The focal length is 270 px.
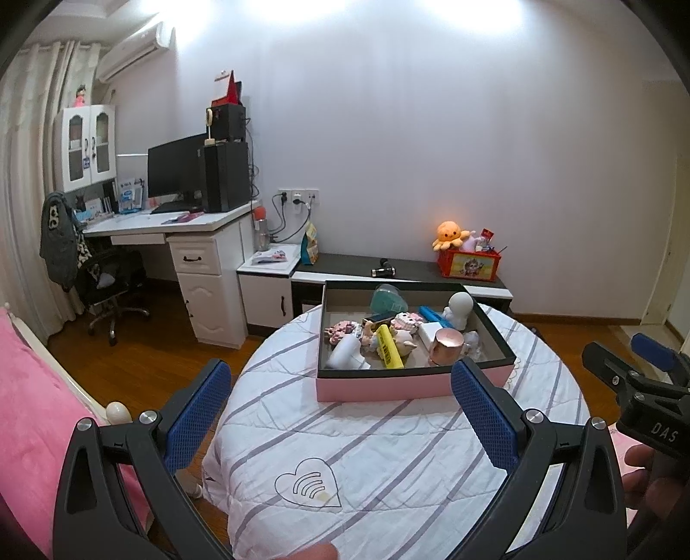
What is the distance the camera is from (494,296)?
1186 mm

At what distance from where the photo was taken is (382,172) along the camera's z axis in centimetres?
136.9

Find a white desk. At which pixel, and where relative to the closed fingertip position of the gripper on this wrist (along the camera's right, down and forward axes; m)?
(190, 228), offset (-0.680, -0.285, 0.941)

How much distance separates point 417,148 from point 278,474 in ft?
4.917

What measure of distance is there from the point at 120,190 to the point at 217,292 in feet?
4.960

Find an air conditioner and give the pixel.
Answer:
(134, 50)

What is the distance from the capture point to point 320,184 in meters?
1.444

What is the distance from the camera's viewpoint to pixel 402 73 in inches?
42.82

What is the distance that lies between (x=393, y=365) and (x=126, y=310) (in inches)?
77.21

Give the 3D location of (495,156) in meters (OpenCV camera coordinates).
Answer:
(0.908, -0.732, 1.211)

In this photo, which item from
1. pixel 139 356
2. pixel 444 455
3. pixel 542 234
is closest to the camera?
pixel 444 455

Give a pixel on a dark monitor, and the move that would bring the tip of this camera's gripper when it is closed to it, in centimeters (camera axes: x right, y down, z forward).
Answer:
(175,170), offset (-101.6, -73.7, 119.3)

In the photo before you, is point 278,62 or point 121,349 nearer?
point 278,62

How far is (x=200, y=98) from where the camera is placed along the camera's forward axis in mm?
1253

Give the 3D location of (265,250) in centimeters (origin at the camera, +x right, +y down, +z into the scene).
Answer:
(-43.0, -19.6, 151.4)

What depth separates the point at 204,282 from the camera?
1.205 m

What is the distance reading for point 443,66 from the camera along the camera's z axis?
3.371 ft

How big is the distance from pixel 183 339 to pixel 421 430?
157.2 centimetres

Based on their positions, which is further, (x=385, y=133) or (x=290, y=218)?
(x=290, y=218)

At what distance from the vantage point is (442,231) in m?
1.320

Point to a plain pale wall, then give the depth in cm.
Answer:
(431, 151), 127.2 cm
